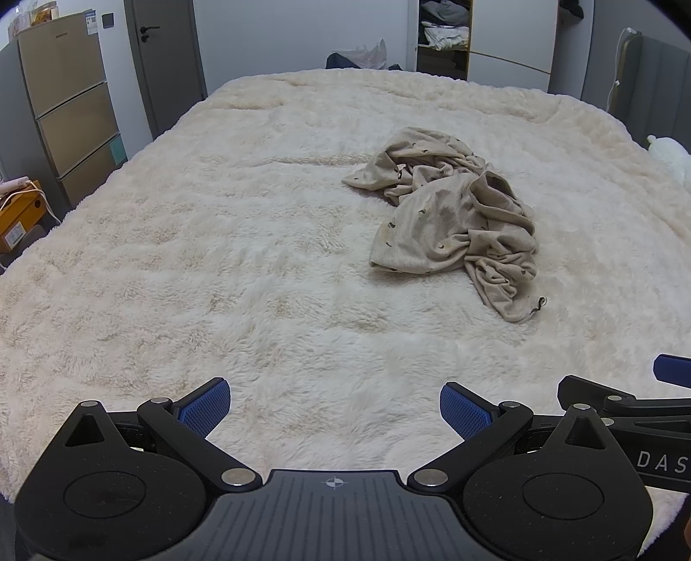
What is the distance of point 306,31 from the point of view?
1.747 m

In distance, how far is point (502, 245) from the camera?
0.352 m

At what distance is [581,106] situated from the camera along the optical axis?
0.831 m

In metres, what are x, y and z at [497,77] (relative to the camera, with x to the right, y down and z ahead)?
(1.017, -1.343, 1.521)

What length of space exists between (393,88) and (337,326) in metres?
1.039

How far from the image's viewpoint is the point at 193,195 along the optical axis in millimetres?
533

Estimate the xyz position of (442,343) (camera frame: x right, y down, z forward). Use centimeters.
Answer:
(10.8, 5.7, 31.5)

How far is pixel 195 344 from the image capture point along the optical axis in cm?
32.4

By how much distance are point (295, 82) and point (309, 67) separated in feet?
4.091

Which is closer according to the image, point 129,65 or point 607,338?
point 607,338

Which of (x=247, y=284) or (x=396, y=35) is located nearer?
(x=247, y=284)

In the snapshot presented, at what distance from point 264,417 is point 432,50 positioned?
85.29 inches

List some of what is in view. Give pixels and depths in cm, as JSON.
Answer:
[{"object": "grey door", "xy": [169, 64], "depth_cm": 160.0}, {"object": "open wardrobe", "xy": [445, 30], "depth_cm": 140.4}]

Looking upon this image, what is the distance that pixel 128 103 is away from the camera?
1.384m

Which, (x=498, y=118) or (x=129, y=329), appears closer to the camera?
(x=129, y=329)

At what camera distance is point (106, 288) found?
37.8 centimetres

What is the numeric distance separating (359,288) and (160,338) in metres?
0.242

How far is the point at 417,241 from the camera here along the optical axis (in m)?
0.372
